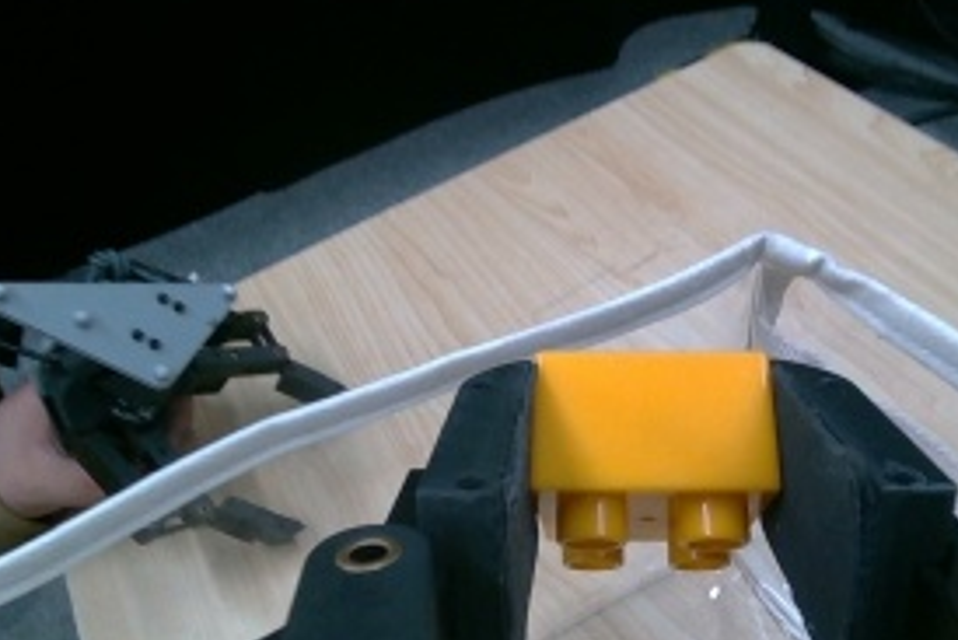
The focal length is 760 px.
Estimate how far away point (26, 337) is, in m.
0.328
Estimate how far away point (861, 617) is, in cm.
7.6
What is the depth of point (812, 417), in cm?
8.6
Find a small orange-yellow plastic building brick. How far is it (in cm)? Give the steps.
Location: (652, 428)
Edge pixels: (655, 354), (655, 536)
Size in the image = 536 - 354 = 182 px
Real size ≈ 2.5 cm
Distance = focal length * real size / size in the image = 760 * 2.5 / 182 = 10.4 cm
